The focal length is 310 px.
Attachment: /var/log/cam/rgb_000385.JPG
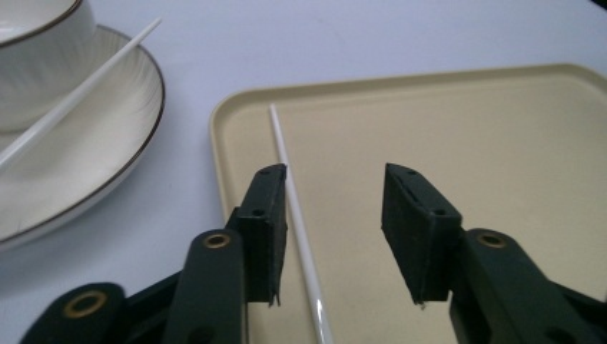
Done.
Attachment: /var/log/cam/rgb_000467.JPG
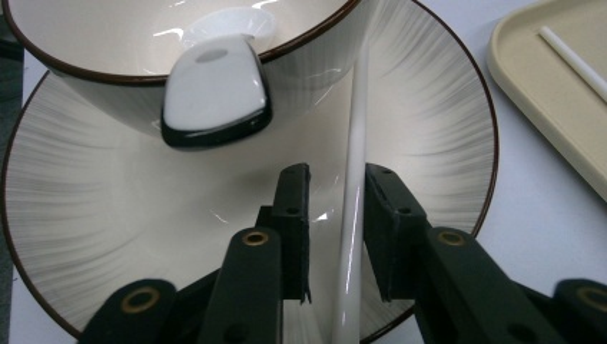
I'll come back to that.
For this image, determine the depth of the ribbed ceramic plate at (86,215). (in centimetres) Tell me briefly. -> Close to 12.0 cm.
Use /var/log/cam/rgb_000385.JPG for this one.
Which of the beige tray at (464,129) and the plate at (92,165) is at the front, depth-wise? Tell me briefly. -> Looks like the plate.
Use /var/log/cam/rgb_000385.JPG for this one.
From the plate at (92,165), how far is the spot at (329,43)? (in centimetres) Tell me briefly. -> Looks like 22.4 cm.
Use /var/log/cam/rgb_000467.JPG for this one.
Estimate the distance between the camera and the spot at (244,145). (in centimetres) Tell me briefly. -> Roughly 13.9 cm from the viewpoint.
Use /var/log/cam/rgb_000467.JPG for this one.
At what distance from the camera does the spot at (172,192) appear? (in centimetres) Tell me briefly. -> Close to 13.1 cm.
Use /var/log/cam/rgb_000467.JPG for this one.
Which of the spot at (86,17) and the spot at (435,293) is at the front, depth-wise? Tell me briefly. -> The spot at (435,293) is the nearer one.
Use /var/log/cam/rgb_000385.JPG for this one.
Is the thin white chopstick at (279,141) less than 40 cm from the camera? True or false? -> True
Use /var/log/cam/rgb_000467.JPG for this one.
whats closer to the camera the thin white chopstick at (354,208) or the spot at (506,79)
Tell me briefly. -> That's the thin white chopstick at (354,208).
